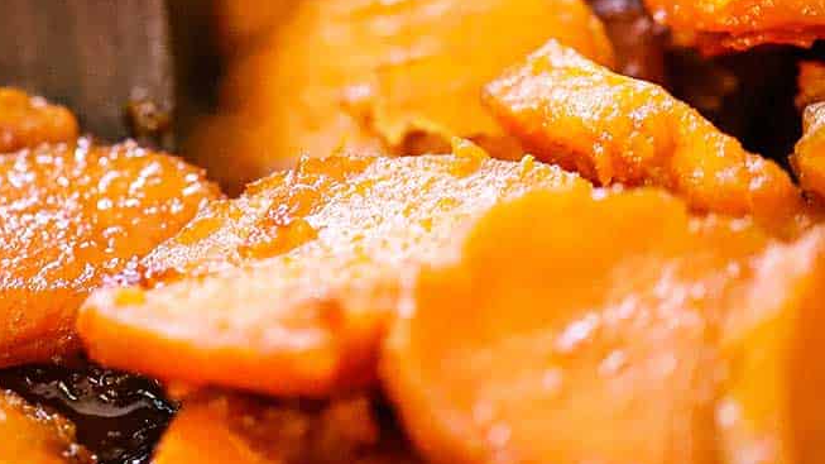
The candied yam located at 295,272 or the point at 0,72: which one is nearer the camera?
The candied yam located at 295,272, I think.

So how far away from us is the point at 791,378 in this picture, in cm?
Roughly 29.4 cm.

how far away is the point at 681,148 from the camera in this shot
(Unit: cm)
Depth: 34.7 cm.

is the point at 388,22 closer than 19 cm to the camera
No

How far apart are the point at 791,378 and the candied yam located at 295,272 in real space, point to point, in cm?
Close to 5.9 cm.

